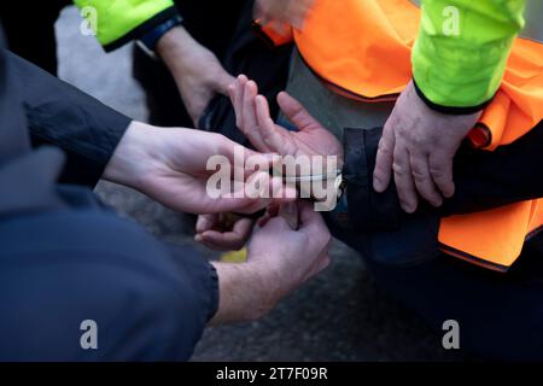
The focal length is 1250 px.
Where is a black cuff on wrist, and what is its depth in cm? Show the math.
Pixel: (362, 183)
Edge pixels: (355, 129), (378, 229)
Size in the image = √((378 - 355)² + (229 - 129)²) = 103 px
True size ≈ 10.5 cm
Distance = focal length · true size / size in the image = 1250 · 10.5 / 103 = 127.4 cm
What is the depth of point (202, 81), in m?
1.49
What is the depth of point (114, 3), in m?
1.42
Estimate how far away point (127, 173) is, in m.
1.34
